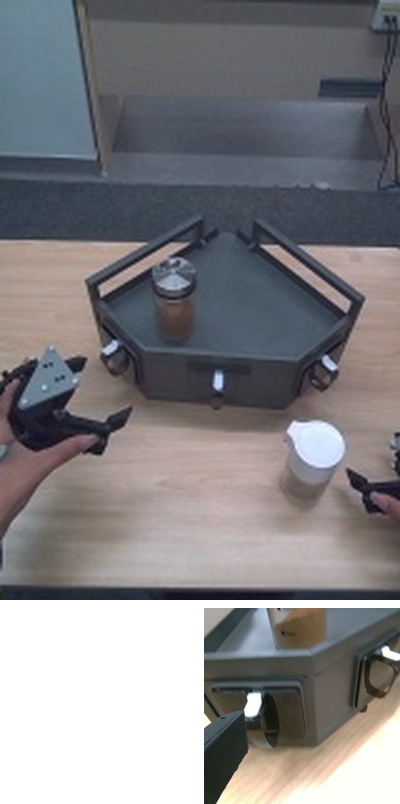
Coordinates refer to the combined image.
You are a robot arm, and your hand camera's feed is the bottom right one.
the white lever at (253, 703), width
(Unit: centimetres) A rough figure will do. roughly 1 cm
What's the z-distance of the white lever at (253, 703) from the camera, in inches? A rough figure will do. roughly 5 in
